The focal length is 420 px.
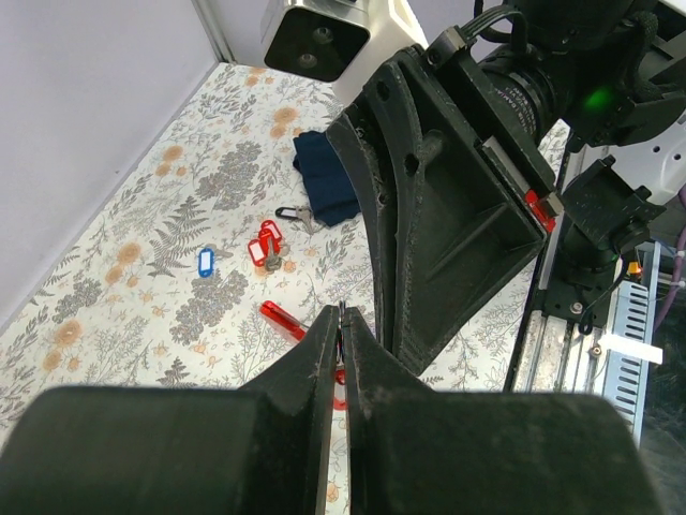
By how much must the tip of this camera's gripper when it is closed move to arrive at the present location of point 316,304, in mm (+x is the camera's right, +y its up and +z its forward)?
(-36, -37, 419)

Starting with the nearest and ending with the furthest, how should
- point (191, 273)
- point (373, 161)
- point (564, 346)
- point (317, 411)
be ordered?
point (317, 411)
point (373, 161)
point (564, 346)
point (191, 273)

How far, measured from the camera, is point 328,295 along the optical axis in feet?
1.878

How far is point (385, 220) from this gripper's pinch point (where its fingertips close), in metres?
0.051

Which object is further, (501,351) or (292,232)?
(292,232)

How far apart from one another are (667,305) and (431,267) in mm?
479

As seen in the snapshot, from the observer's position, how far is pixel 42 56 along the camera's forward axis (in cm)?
60.6

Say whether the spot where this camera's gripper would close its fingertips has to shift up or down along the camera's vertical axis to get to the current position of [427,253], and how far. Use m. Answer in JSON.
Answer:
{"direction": "up", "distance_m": 0.022}

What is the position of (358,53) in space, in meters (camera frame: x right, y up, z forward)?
(0.006, 0.102, 0.201)

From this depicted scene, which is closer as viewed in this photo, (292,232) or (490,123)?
(490,123)

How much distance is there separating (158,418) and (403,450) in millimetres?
20

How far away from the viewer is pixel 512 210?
0.558 ft

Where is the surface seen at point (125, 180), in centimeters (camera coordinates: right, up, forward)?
(-40.3, 15.1, 75.9)

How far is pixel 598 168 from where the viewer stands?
42.2 centimetres

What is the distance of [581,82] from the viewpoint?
0.240 m

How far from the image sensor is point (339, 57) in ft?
0.667

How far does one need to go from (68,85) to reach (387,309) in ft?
2.387

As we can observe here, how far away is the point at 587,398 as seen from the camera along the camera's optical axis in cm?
3.5

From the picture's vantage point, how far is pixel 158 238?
0.675 metres

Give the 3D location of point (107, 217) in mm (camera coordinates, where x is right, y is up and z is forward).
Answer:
(-414, 80, 719)

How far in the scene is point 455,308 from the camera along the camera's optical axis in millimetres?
167

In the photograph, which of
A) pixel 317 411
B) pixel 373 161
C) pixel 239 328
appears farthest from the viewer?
pixel 239 328

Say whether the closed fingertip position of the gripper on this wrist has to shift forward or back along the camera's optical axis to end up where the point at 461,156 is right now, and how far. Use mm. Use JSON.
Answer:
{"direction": "forward", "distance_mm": 22}

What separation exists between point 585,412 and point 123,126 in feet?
2.883

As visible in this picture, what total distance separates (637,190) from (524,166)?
30.3cm

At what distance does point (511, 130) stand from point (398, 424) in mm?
167

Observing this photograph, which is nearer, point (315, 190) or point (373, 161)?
point (373, 161)
